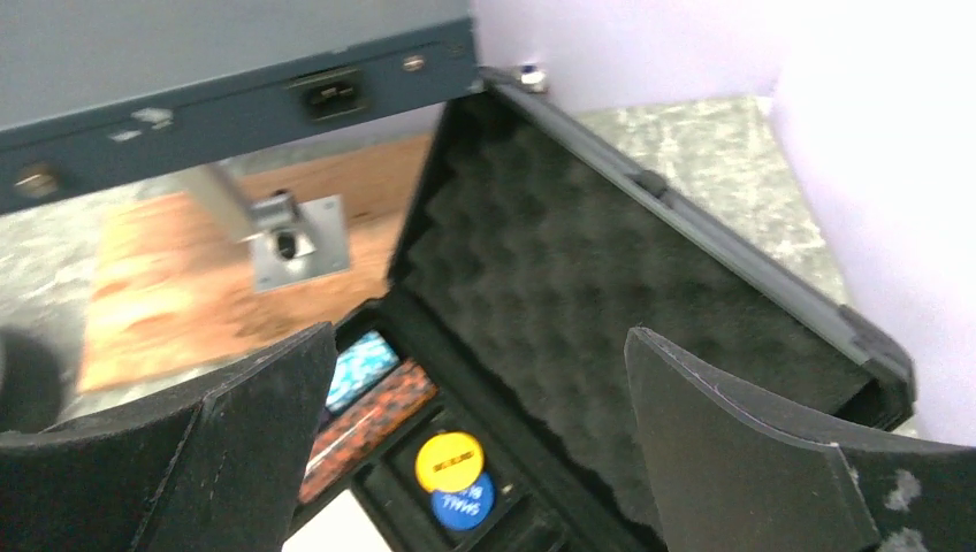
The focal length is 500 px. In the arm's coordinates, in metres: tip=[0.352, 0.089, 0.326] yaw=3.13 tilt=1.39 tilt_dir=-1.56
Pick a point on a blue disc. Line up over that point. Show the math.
Blue disc: pixel (462, 508)
Spot straight below the gripper: (522, 472)
Offset right in the image ≈ -0.050 m
Offset up in the image ≈ -0.024 m
Image right, in the arm's axes = (cos(yaw), sin(yaw)) = (cos(3.13), sin(3.13)) = (-1.000, 0.012)
Image up, in the arm's axes = (-sin(yaw), cos(yaw)) = (-0.012, -1.000)
Move = offset right · image right + offset up · image up = -0.050 · (-1.000, 0.012) + (-0.024) · (-0.012, -1.000) = (0.050, 0.023) m
Goal = tip + move = (0.352, 0.089) + (0.050, 0.023) = (0.402, 0.112) m
Distance to move = √(0.050² + 0.023²) = 0.055 m
Lined up before moving (within 0.02 m)? 0.055 ≥ 0.02, so no
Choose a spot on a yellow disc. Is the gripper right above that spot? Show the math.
Yellow disc: pixel (449, 466)
Spot straight below the gripper: (522, 472)
Offset right in the image ≈ -0.061 m
Offset up in the image ≈ 0.008 m
Image right, in the arm's axes = (cos(yaw), sin(yaw)) = (cos(3.13), sin(3.13)) = (-1.000, 0.012)
Image up, in the arm's axes = (-sin(yaw), cos(yaw)) = (-0.012, -1.000)
Move = offset right · image right + offset up · image up = -0.061 · (-1.000, 0.012) + 0.008 · (-0.012, -1.000) = (0.061, -0.009) m
Goal = tip + move = (0.352, 0.089) + (0.061, -0.009) = (0.413, 0.080) m
Distance to move = √(0.061² + (-0.009)²) = 0.062 m
Lined up (within 0.02 m)? 0.062 ≥ 0.02, so no
